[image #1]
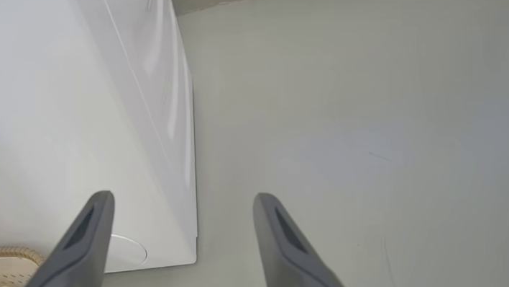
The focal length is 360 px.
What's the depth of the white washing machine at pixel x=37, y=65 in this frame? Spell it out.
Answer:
twenty centimetres
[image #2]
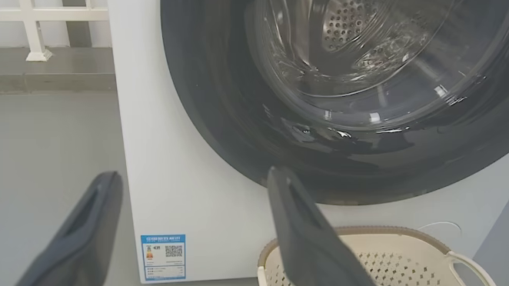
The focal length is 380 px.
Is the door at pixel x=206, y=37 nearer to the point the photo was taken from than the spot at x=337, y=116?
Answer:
yes
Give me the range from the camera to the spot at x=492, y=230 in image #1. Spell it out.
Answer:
forty-six centimetres
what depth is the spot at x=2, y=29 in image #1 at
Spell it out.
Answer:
eighteen centimetres
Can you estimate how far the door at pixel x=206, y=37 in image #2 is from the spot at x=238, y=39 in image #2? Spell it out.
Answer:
four centimetres
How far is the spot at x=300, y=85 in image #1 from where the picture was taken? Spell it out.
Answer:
sixty-seven centimetres
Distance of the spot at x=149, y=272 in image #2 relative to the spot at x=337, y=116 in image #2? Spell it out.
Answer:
thirty-five centimetres
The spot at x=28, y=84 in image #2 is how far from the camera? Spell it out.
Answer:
ninety-seven centimetres
